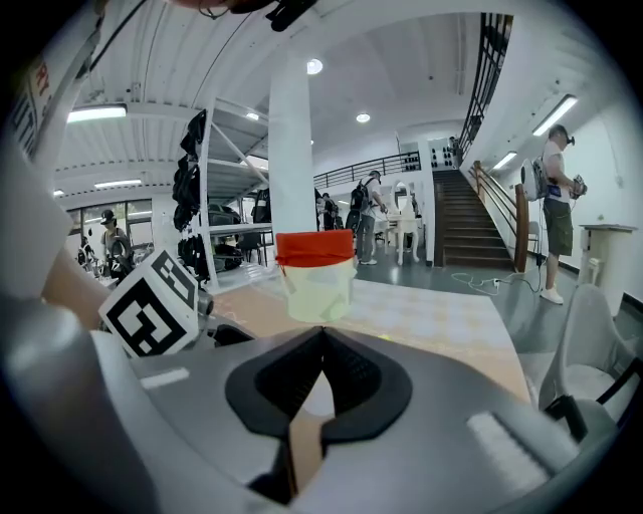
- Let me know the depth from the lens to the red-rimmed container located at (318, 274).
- 28.8 cm
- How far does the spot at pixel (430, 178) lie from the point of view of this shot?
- 196.2 cm
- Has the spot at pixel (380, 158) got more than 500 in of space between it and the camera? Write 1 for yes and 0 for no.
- 0
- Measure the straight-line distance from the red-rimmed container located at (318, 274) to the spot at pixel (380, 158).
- 705.0 cm
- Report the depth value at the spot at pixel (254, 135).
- 109.9 cm
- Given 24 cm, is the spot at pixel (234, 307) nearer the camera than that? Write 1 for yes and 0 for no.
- 0
